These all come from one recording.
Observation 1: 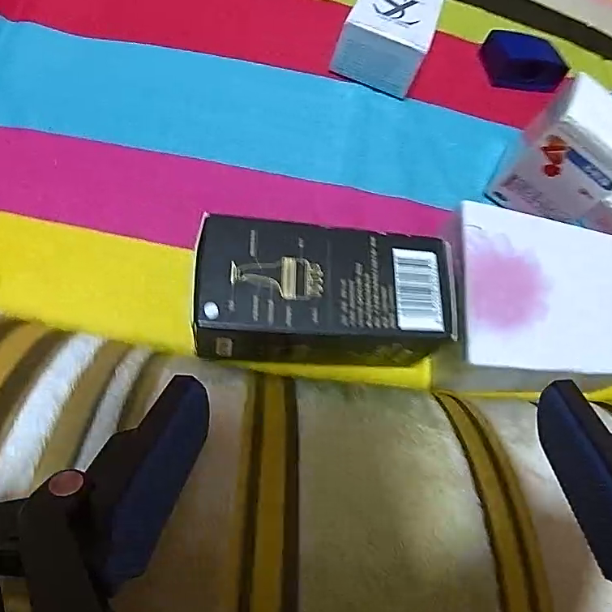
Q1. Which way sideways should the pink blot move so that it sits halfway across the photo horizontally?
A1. Left.

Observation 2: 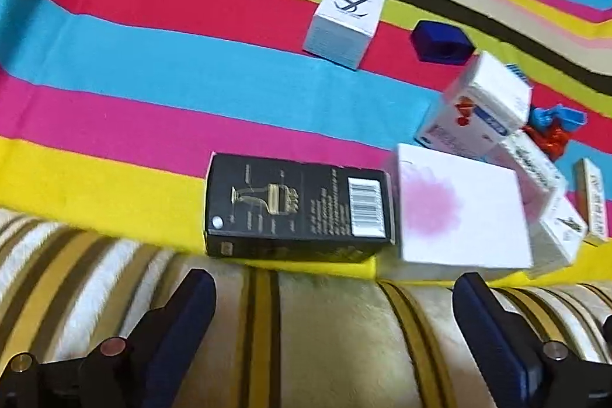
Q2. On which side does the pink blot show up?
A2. Right.

